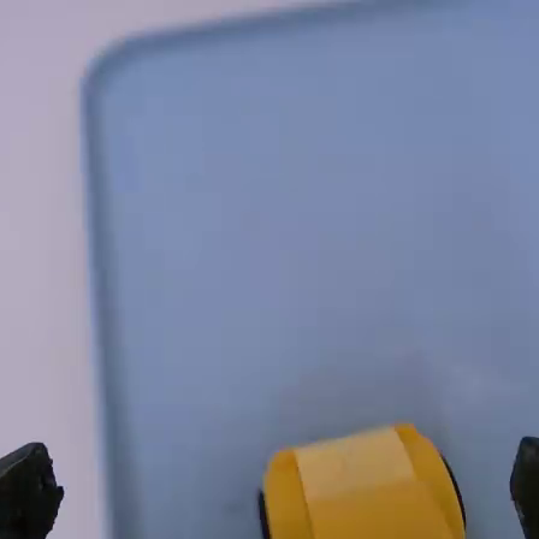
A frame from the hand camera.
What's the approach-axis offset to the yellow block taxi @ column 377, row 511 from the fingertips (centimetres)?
1.7

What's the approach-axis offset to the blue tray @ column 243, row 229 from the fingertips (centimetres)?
12.7

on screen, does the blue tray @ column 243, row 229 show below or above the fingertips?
Above

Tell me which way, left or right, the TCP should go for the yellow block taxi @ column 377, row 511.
right

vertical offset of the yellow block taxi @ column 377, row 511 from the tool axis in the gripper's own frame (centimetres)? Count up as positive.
-3.4

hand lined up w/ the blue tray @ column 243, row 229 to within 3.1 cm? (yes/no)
Yes

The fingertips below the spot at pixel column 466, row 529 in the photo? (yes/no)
No

